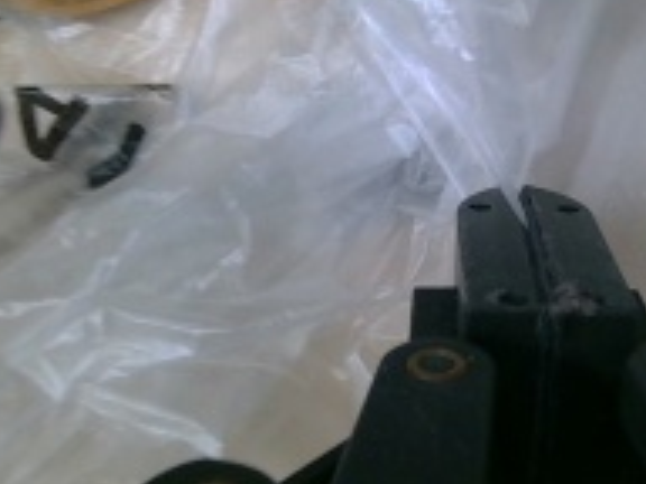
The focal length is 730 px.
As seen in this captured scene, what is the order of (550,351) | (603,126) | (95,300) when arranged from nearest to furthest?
(550,351)
(603,126)
(95,300)

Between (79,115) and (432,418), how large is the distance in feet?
0.305

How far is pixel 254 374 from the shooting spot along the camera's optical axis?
0.117 m

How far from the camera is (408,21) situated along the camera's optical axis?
11.7 centimetres

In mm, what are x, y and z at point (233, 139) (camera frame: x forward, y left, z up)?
(126, 14, 17)

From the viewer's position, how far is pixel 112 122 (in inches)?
5.20

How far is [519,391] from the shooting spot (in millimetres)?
75

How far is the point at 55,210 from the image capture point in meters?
0.134

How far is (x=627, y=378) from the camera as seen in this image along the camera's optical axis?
6.7 cm

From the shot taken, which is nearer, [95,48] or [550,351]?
[550,351]

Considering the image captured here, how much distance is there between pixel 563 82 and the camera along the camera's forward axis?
0.351 feet

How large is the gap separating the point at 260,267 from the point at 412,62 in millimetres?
41

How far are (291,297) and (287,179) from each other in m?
0.019

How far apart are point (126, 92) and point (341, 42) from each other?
39 mm

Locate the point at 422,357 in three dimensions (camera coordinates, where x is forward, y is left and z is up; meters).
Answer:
(0.072, -0.010, -0.011)

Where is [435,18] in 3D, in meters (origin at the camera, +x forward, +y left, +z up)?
(0.115, -0.018, 0.036)

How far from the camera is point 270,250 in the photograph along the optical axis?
0.399 feet

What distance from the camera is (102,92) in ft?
0.437

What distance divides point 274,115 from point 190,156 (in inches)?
0.63

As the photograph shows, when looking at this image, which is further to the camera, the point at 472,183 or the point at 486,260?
the point at 472,183

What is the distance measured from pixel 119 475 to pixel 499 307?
73mm

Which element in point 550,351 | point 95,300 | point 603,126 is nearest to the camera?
point 550,351

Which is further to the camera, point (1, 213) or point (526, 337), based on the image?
point (1, 213)
